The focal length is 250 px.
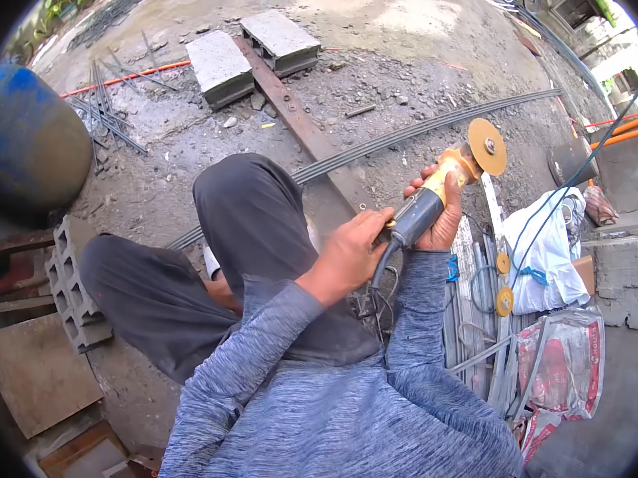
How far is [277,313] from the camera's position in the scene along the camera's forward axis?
0.975ft

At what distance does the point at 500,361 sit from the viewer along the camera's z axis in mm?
602

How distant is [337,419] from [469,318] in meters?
0.718

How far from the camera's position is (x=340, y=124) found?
843 mm

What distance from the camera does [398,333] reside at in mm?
381

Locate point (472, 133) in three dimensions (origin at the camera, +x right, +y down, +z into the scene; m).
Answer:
(0.246, -0.172, 0.311)

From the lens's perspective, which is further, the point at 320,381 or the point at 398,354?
the point at 398,354

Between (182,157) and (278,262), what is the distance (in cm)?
72.2

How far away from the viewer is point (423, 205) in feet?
1.068

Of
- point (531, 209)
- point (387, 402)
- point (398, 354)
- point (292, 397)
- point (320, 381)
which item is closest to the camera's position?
point (387, 402)

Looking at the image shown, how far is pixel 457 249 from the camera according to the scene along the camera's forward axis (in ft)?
2.448

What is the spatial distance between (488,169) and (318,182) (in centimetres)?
56.7

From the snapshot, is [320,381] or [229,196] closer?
[229,196]

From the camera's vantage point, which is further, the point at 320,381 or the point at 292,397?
the point at 320,381

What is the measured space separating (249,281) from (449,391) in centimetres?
33.3

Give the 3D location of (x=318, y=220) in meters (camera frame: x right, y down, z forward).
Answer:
(-0.002, -0.058, 0.778)

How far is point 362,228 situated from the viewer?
0.299m

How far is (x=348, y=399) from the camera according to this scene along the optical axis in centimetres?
25.4

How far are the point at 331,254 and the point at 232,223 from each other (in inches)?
5.13

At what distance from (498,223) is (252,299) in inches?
34.05

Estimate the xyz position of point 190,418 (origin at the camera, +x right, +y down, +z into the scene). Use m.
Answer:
(-0.155, 0.211, 0.201)

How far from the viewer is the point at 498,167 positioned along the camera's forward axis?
1.050 ft

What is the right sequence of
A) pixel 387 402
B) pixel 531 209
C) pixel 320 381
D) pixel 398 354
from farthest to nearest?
pixel 531 209 → pixel 398 354 → pixel 320 381 → pixel 387 402
